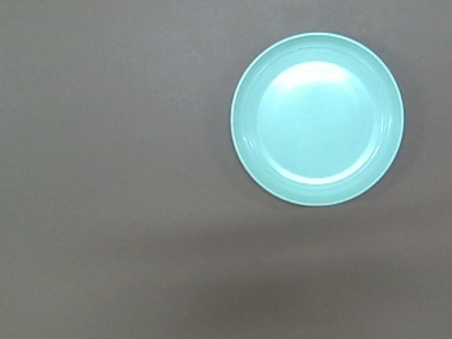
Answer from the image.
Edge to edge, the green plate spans 7.8 inches.
